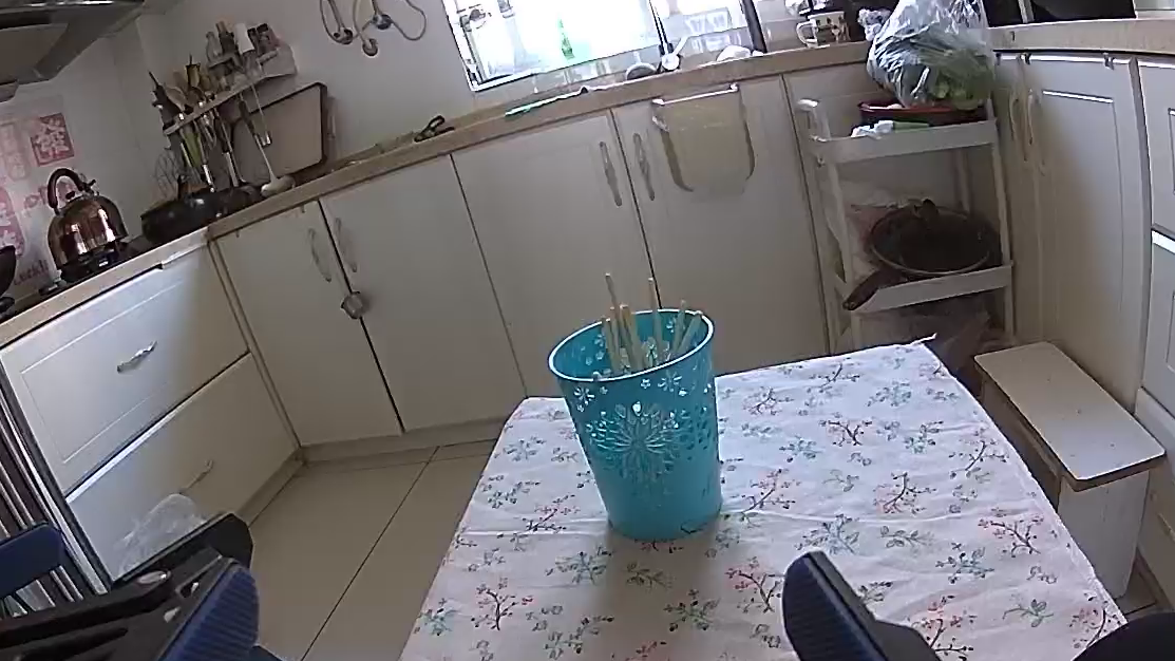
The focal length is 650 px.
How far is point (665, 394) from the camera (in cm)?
45.6
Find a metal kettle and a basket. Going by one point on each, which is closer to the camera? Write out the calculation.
Metal kettle: pixel (84, 227), depth ≈ 144.2 cm
Basket: pixel (647, 432), depth ≈ 46.8 cm
Depths: 46.8 < 144.2
Closer to the camera: basket
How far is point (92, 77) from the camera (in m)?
1.731
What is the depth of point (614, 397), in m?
0.459
